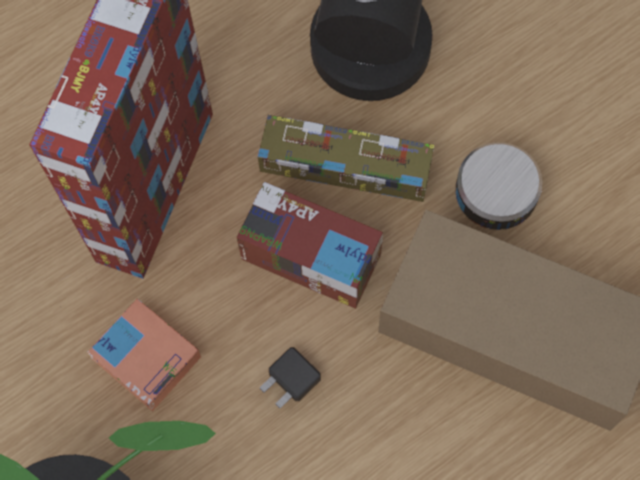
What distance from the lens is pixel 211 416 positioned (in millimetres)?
1289

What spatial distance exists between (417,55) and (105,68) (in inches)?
16.08

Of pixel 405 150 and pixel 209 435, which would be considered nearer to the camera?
pixel 209 435

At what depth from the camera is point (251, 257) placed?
1.32 m

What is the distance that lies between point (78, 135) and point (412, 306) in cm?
36.3

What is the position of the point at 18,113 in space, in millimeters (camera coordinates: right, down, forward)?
(-318, -133, 1397)

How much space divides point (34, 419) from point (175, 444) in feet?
1.10

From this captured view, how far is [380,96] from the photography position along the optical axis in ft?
4.53

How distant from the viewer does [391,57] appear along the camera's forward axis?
1311 mm

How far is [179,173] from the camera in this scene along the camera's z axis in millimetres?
1336

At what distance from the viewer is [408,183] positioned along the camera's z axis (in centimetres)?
132.1

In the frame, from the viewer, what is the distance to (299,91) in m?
1.40

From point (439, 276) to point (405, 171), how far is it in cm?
13.1

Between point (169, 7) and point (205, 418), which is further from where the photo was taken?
point (205, 418)

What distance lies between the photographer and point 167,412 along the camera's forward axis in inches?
50.81

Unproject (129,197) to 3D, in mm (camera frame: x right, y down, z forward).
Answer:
(-171, -38, 1189)

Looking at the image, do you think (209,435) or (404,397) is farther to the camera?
(404,397)

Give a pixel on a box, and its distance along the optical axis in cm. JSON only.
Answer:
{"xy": [517, 320], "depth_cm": 123.3}
